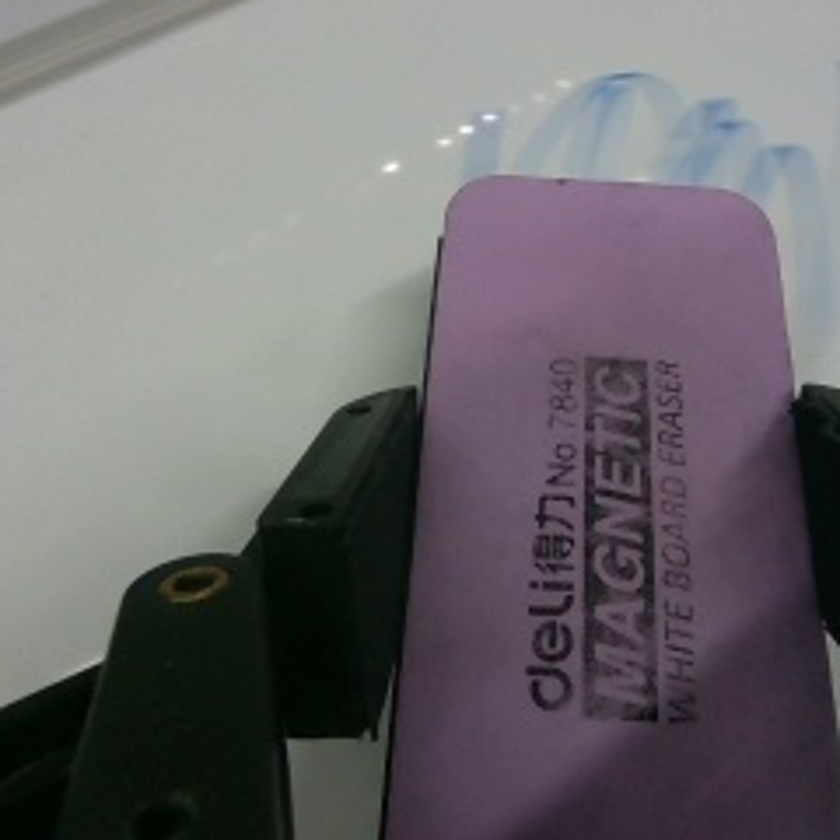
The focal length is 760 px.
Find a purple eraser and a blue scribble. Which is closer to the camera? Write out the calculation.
Purple eraser: pixel (614, 705), depth ≈ 7.6 cm
Blue scribble: pixel (582, 145), depth ≈ 16.0 cm
Depths: 7.6 < 16.0
Answer: purple eraser
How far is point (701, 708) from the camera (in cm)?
7.6
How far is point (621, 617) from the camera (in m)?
0.080
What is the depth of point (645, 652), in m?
0.078
